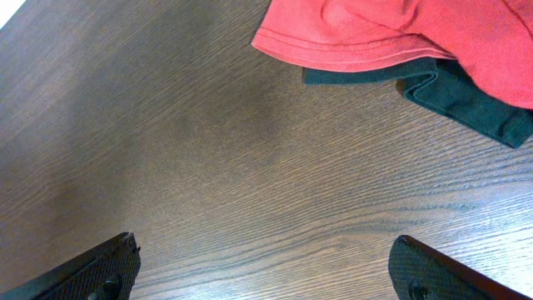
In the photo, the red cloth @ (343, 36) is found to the right of the gripper.
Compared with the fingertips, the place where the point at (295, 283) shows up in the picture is lower.
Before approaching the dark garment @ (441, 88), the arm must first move 123 mm to the right and 32 mm up.
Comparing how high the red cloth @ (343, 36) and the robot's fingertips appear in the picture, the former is higher.
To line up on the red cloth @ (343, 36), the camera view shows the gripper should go up.
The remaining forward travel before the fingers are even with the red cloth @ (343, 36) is 155 mm.
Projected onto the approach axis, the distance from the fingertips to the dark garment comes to 117 mm.
